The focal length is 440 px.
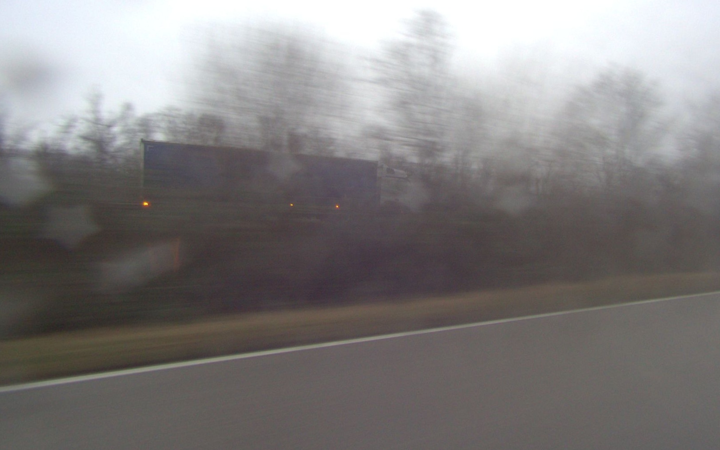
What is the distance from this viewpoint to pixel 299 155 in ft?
35.2

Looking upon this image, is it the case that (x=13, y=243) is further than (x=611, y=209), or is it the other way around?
(x=611, y=209)

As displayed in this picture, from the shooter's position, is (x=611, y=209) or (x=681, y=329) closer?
(x=681, y=329)

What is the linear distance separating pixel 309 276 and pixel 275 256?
825 millimetres

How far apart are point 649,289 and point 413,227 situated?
543 cm

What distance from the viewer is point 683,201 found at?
1879cm

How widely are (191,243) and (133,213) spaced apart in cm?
250

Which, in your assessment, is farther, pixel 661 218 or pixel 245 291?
pixel 661 218

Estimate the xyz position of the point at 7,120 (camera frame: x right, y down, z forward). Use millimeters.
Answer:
(-7142, -2030, 9229)

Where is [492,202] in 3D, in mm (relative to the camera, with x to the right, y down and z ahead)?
(4237, -705, 13799)

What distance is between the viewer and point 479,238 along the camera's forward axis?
480 inches

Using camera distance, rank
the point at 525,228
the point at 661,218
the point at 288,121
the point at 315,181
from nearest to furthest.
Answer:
1. the point at 315,181
2. the point at 288,121
3. the point at 525,228
4. the point at 661,218

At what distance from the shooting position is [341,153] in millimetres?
10940

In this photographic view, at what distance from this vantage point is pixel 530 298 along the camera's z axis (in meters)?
8.06

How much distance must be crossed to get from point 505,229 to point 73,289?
34.7 feet

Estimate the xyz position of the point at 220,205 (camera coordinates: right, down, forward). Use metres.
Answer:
(-2.93, -0.40, 9.39)

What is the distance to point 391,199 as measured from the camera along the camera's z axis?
37.3ft

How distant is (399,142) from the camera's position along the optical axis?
13.1 metres

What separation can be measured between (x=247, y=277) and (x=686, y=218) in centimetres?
1814

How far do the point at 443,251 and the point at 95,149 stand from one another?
18.4m

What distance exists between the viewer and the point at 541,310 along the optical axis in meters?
7.28

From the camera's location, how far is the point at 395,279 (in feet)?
34.6

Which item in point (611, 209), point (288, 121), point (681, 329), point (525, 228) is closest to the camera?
point (681, 329)
